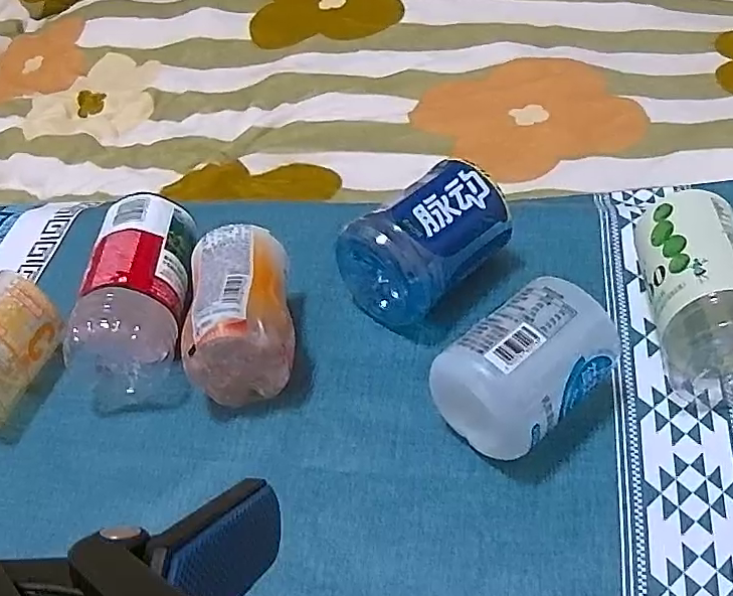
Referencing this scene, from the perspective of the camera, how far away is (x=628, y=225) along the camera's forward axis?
1.472ft

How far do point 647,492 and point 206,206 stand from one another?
36.9cm

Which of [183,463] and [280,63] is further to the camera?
[280,63]

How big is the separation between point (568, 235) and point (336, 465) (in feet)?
0.68

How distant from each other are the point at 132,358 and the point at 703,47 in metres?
0.92

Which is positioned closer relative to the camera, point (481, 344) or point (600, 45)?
point (481, 344)

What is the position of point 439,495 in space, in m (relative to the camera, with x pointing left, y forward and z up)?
(-0.032, 0.336, -0.091)

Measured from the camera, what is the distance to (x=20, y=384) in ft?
1.32

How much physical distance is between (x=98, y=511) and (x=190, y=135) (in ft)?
2.34

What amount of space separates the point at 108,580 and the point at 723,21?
1198 millimetres

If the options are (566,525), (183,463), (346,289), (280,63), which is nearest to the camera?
(566,525)

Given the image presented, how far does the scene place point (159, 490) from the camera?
0.36 m

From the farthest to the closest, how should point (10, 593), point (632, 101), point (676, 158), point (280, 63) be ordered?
point (280, 63) > point (632, 101) > point (676, 158) > point (10, 593)

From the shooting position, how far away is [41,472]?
38.2cm

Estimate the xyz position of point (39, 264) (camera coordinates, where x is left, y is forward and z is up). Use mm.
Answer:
(243, 516, 25)

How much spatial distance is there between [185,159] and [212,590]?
88.8cm

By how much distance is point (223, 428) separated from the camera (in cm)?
38.6

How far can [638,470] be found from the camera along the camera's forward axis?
0.33 metres

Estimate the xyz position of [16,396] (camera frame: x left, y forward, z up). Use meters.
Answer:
(0.207, 0.404, -0.055)

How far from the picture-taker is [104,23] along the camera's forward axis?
124.8cm

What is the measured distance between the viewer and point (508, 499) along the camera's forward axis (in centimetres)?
32.8

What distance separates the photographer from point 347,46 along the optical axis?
3.462 feet

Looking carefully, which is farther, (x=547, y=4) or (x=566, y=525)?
(x=547, y=4)
